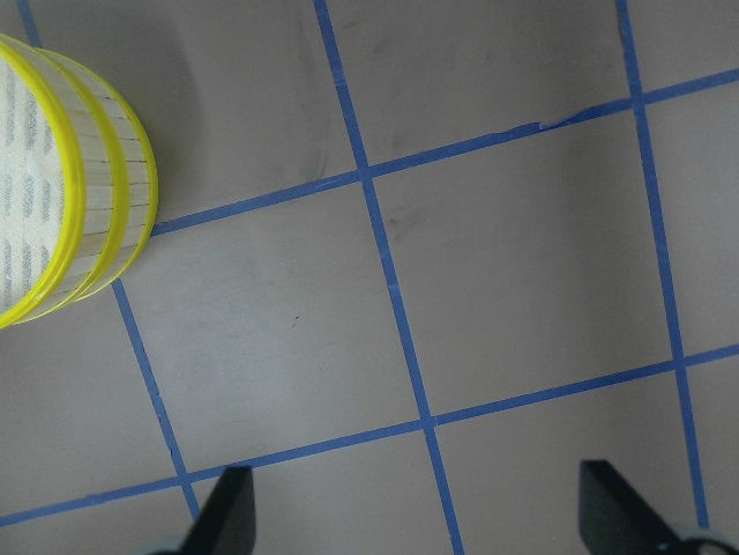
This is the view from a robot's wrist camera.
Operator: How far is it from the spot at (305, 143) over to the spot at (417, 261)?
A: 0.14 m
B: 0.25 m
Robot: A: 0.14 m
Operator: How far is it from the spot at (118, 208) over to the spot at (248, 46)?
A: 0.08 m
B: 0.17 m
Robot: B: 0.17 m
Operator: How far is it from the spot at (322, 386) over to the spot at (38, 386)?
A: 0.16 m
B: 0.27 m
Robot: B: 0.27 m
